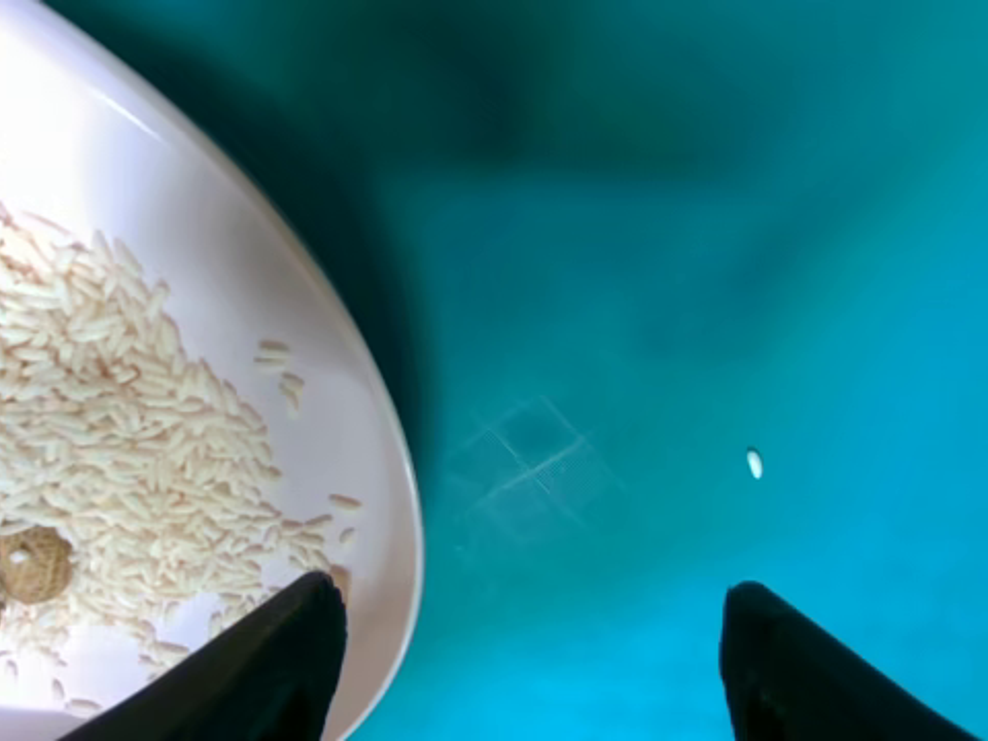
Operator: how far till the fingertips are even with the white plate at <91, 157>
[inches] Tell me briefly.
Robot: About 1.3 inches, forward only.
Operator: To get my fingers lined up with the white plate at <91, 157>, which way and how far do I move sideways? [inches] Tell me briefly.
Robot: Close to 2.6 inches left.
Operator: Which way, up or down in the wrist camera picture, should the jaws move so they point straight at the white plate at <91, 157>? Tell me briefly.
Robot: Go up to aim at the white plate at <91, 157>.
